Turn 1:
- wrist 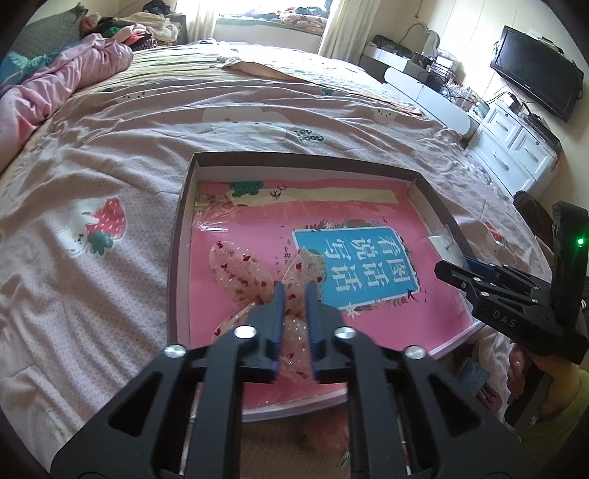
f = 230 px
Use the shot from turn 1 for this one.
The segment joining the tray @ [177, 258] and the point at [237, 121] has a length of 27 centimeters.
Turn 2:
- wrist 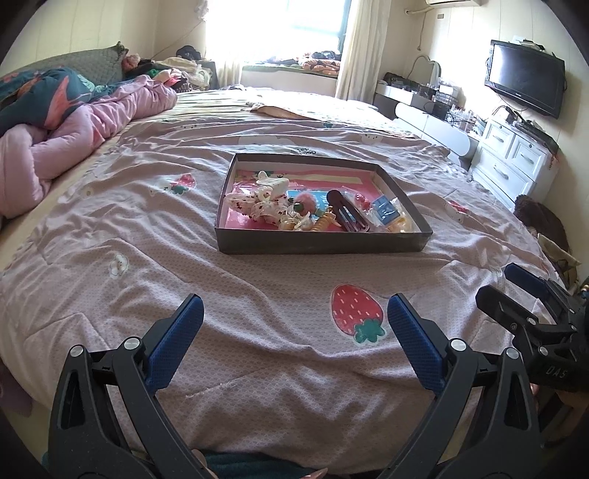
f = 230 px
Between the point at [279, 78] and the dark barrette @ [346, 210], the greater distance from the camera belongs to the point at [279, 78].
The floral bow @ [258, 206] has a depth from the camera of 29 centimeters.
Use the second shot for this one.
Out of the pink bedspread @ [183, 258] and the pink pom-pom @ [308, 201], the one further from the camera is the pink pom-pom.
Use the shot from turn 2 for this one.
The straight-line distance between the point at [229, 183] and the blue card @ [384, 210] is 25 centimeters.
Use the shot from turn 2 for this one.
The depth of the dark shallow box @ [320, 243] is 27 centimeters.
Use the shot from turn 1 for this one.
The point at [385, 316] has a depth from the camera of 18 centimeters.
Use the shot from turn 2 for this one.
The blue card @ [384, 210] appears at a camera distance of 32 centimeters.
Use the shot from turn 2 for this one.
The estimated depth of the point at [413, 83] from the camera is 208 centimeters.
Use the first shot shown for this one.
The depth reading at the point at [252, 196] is 23 centimeters.
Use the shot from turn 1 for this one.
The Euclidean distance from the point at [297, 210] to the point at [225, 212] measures 7 centimeters.
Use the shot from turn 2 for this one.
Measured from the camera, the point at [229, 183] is 35 centimeters away.
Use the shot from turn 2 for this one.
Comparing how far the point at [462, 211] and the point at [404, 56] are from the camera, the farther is the point at [404, 56].
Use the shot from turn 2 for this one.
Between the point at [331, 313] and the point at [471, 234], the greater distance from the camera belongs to the point at [471, 234].
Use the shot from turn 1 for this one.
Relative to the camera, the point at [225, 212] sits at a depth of 21 centimeters.
